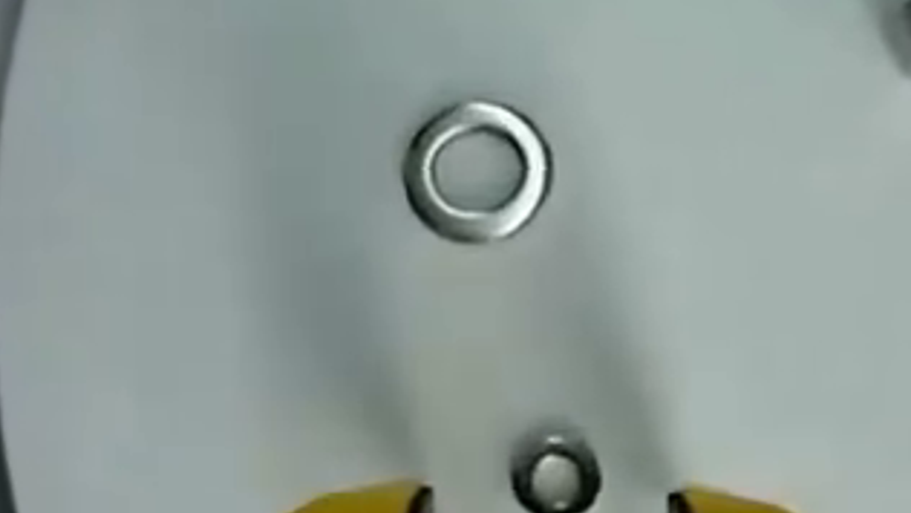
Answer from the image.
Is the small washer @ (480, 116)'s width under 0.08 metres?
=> yes
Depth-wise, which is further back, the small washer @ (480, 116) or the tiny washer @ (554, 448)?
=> the small washer
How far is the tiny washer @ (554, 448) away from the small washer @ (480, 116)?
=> 7.9 centimetres
